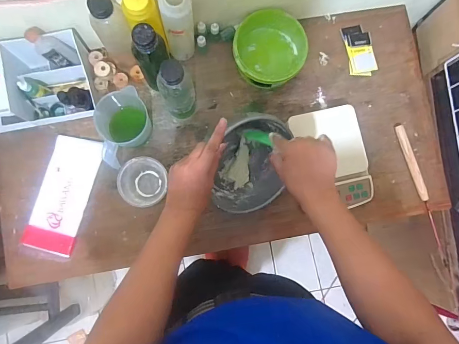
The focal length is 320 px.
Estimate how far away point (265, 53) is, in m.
0.68
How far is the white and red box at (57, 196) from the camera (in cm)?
68.8
